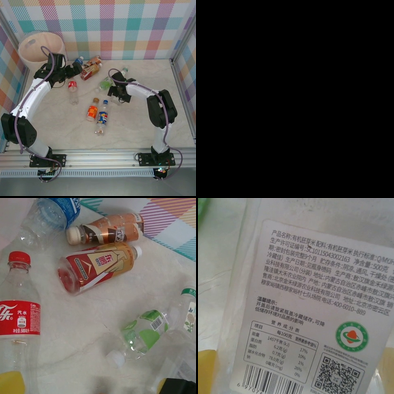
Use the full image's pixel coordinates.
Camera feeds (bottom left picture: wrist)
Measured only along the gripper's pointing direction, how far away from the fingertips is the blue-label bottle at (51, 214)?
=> Around 27.7 centimetres to go.
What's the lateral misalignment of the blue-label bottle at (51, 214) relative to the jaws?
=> Maybe 10.5 centimetres left.
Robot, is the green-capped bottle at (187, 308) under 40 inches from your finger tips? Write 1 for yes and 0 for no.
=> 1
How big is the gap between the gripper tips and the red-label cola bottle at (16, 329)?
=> roughly 19.3 centimetres
